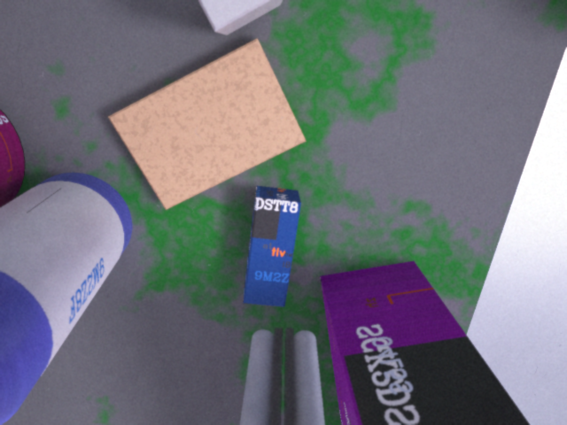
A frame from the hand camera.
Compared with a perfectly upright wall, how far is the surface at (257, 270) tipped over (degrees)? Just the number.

90

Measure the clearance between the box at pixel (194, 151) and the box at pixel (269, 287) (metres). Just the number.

0.011

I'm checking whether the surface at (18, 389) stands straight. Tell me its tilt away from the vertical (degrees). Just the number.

22

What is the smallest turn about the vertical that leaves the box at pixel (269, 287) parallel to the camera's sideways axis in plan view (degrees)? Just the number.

82

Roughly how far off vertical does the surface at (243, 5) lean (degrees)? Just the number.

89

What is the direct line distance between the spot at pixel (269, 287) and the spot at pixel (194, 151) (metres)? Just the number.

0.073

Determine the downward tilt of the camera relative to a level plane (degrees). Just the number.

70

